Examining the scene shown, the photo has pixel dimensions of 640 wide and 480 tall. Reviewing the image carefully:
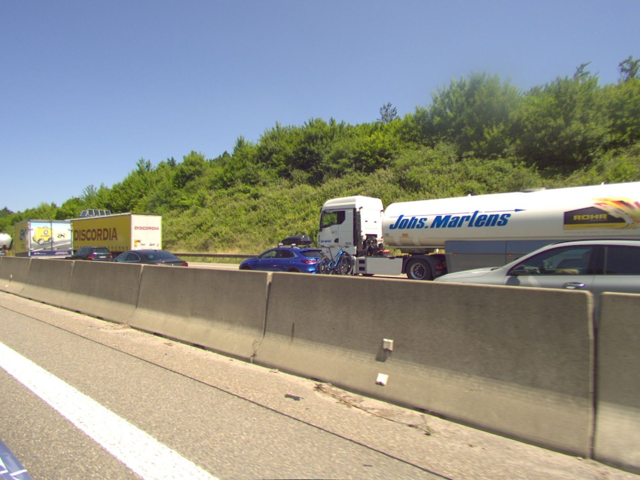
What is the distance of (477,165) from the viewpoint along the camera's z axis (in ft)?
104

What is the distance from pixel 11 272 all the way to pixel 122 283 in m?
8.01

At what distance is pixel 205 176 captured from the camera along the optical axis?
61.4 metres

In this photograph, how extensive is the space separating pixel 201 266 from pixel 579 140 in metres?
29.2

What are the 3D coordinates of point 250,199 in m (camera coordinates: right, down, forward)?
(-7.89, -4.48, 44.47)

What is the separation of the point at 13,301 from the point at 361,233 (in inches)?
476

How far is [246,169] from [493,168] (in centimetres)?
3218

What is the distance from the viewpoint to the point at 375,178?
3519 cm

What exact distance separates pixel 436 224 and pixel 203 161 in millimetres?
56266

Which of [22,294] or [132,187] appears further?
[132,187]

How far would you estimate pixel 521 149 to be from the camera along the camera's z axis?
31122 millimetres

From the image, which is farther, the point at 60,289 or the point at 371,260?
the point at 371,260

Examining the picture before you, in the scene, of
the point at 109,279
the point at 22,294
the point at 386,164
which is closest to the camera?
the point at 109,279

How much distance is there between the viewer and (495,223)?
13.7m

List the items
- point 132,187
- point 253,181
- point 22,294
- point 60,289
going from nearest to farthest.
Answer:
point 60,289 → point 22,294 → point 253,181 → point 132,187

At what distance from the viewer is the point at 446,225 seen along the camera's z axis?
14739 millimetres

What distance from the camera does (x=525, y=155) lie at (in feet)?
97.4

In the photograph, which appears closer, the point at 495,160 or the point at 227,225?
the point at 495,160

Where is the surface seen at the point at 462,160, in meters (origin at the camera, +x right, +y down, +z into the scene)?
(11.64, -6.36, 33.31)

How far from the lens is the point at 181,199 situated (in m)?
57.7

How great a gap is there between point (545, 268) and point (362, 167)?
34428mm

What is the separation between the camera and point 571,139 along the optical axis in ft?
90.7

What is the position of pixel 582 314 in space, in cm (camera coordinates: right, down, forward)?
(196, 54, 307)
